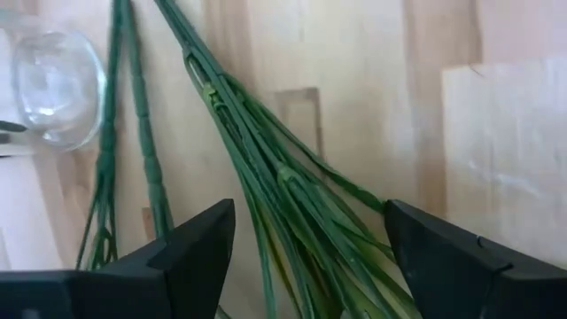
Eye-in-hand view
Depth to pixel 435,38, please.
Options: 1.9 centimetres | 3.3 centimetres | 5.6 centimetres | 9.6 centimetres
9.6 centimetres
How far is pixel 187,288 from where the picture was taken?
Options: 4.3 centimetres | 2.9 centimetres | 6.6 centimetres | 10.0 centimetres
6.6 centimetres
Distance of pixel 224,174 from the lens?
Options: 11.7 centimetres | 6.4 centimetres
11.7 centimetres
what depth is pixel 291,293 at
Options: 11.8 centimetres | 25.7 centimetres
11.8 centimetres
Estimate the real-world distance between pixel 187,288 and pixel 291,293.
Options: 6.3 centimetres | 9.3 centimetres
6.3 centimetres
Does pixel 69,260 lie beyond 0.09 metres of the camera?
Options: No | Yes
Yes
